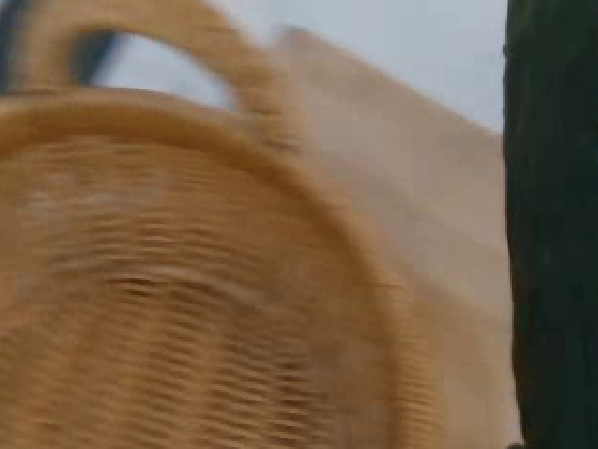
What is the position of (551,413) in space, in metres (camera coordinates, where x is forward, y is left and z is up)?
(0.152, -0.034, -0.026)

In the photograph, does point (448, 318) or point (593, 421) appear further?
point (448, 318)

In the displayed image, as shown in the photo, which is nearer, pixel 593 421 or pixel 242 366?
pixel 593 421

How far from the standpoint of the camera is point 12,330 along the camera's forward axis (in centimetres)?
49.8

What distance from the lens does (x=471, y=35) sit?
52.1cm

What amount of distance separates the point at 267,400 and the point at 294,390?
0.47 inches

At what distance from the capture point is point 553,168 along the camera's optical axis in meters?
0.153

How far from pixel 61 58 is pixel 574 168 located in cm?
35.4

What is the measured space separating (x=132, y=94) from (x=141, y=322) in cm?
9.5

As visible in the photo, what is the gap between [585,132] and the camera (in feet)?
0.486

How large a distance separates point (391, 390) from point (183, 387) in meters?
0.096

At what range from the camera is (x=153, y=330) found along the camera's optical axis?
1.599 feet

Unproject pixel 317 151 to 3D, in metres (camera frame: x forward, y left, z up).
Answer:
(0.496, -0.008, 0.031)

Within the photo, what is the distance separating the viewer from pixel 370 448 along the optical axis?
434 millimetres

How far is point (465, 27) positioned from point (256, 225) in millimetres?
138

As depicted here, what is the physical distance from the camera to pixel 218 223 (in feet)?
1.578

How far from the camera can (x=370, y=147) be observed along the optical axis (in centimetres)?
50.2

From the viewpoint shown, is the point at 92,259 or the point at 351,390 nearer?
the point at 351,390

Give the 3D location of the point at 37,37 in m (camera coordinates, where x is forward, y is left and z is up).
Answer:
(0.473, 0.101, 0.073)

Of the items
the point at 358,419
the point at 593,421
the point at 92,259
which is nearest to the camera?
the point at 593,421

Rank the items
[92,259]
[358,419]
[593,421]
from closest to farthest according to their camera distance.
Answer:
[593,421] → [358,419] → [92,259]

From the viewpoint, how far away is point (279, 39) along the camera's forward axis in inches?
20.25

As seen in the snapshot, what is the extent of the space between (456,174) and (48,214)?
0.172 meters
